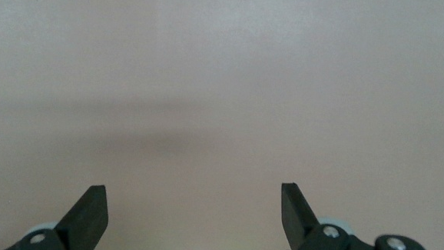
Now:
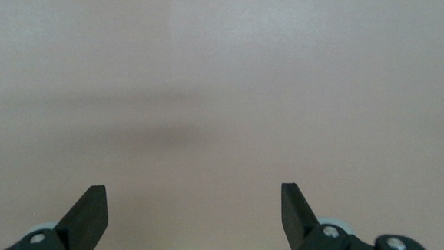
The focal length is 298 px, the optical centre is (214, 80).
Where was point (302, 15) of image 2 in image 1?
[289, 1]
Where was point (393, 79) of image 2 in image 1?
[379, 68]
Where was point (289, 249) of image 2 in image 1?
on the gripper
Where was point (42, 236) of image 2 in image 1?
on the gripper
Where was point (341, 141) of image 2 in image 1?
[326, 129]
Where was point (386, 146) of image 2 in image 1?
[370, 135]
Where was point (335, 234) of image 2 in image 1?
on the gripper
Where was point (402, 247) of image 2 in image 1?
on the gripper
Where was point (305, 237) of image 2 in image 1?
on the gripper
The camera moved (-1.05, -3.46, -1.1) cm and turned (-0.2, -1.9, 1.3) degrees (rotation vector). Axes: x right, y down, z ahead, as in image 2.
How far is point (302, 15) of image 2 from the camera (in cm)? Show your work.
In image 1: (289, 1)
Lens distortion: small
Corrected for the turn = (289, 1) rotated by (0.2, 1.9, -1.3) degrees = (298, -3)
Shift in y = -3 - 15 = -18 px
Pixels from centre = -3 - 80 = -83 px
Depth = (focal length × move down - pixels from centre × move ahead) / shift = (298 × (-3.46) - (-83) × (-1.1)) / (-18) = (-1031.08 - 91.3) / (-18) = -1122.38 / (-18) = 62.4 cm
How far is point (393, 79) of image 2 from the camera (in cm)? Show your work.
In image 1: (379, 68)
Lens distortion: small
Corrected for the turn = (379, 68) rotated by (0.2, 1.9, -1.3) degrees = (392, 63)
Shift in y = 63 - 79 = -16 px
Pixels from centre = 63 - 80 = -17 px
Depth = (focal length × move down - pixels from centre × move ahead) / shift = (298 × (-3.46) - (-17) × (-1.1)) / (-16) = (-1031.08 - 18.7) / (-16) = -1049.78 / (-16) = 65.6 cm
